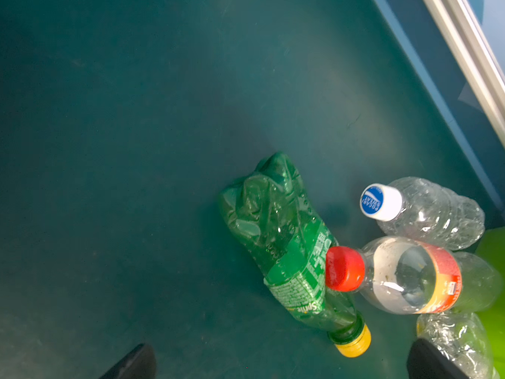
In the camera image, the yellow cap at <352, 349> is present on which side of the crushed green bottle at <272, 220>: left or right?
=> Right
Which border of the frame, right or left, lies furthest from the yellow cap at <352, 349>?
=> Left
